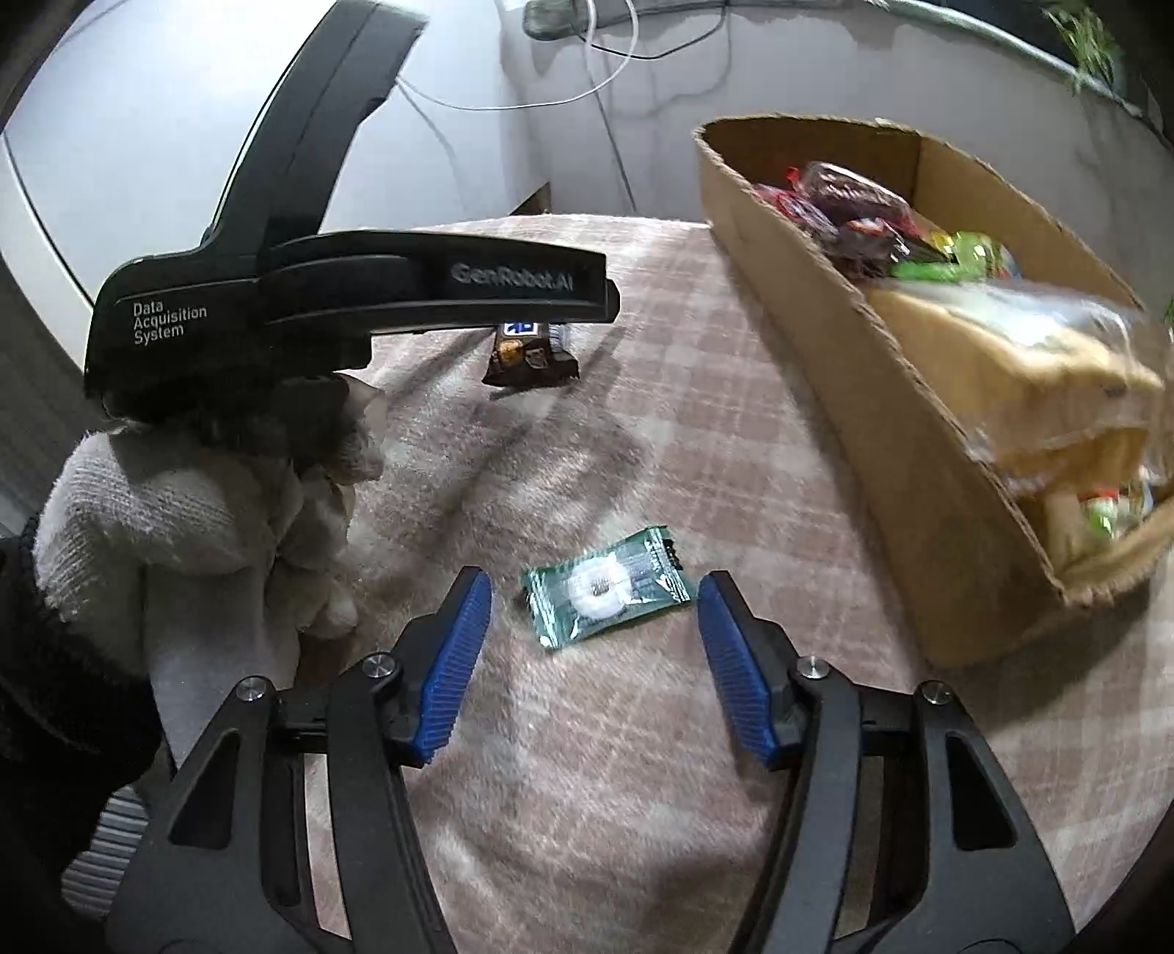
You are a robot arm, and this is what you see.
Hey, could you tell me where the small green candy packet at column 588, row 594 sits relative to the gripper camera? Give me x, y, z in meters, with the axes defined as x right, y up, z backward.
[0.000, -0.037, -0.125]
